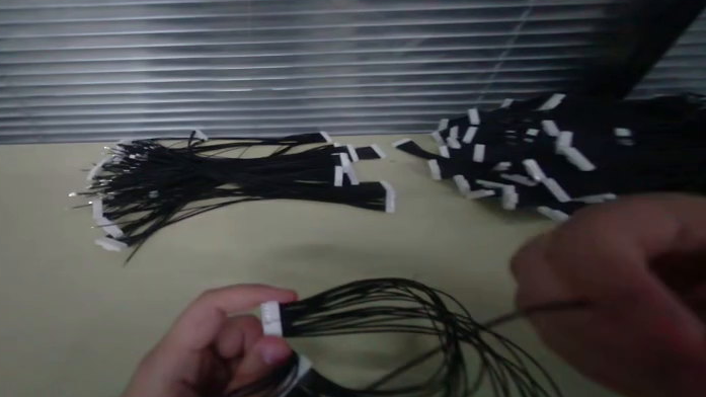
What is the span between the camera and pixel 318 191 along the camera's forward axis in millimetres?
378

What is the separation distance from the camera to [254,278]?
281 mm

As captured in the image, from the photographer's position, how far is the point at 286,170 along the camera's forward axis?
0.386m

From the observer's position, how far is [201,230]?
30.4 cm

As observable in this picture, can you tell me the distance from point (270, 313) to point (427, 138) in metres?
0.436

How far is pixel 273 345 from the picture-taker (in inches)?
6.21

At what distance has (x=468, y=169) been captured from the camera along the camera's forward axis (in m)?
0.441

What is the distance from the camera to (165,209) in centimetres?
31.1

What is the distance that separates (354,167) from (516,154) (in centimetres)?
17.8

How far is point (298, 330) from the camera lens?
0.172 meters

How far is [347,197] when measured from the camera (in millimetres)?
382

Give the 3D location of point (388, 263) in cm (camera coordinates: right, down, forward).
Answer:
(2.5, 7.1, 32.3)

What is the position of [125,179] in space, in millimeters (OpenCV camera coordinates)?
(-265, -23, 329)

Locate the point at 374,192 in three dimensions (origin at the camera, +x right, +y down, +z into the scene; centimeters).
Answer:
(2.1, -1.0, 39.4)
